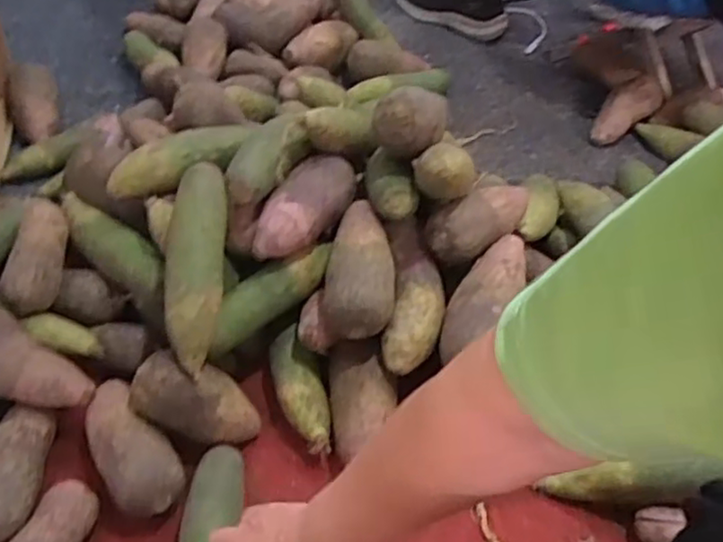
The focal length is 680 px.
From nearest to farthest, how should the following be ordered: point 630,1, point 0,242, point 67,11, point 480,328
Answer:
point 480,328
point 0,242
point 630,1
point 67,11

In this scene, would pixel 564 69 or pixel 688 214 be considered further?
pixel 564 69

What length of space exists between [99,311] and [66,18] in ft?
2.564

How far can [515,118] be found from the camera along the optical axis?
1.153 metres

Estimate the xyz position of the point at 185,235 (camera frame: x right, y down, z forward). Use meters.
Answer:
(-0.174, -0.035, 0.663)

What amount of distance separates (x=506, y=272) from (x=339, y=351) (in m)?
0.196

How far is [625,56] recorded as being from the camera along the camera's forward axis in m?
1.256

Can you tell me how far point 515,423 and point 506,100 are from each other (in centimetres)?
96.3

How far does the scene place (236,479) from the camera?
0.640 metres

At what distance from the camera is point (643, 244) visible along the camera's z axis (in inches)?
9.49

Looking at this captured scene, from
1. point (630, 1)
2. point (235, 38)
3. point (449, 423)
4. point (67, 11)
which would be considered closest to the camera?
point (449, 423)

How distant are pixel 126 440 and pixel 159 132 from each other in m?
0.386

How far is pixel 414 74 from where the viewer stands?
1.152m

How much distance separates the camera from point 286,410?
27.82 inches

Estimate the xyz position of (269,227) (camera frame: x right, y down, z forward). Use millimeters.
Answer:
(-94, -45, 694)

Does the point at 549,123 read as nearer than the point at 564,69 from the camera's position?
Yes

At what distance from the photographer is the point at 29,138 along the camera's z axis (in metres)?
1.020

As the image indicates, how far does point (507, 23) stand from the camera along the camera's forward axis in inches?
52.39

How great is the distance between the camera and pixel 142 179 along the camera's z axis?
29.96 inches

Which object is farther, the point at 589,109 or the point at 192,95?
the point at 589,109

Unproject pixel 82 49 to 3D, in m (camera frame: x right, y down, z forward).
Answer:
(-0.517, -0.410, 1.237)

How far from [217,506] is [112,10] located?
1.059 metres

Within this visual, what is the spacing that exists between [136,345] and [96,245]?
0.125 m
